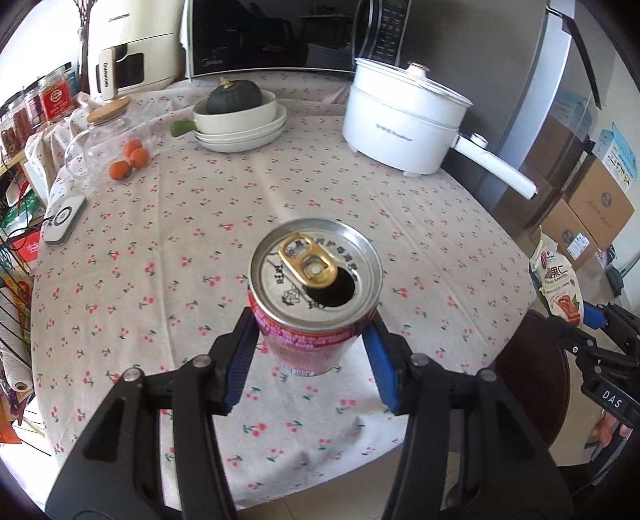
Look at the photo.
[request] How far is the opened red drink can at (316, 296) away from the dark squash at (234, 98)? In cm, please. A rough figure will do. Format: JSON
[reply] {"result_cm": 38}
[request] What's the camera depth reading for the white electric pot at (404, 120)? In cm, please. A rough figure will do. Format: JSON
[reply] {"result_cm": 33}
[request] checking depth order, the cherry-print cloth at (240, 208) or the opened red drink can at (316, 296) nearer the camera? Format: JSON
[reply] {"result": "opened red drink can"}
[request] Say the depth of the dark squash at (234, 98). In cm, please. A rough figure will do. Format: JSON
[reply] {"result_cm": 33}
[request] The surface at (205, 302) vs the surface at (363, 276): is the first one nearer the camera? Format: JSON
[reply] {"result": false}
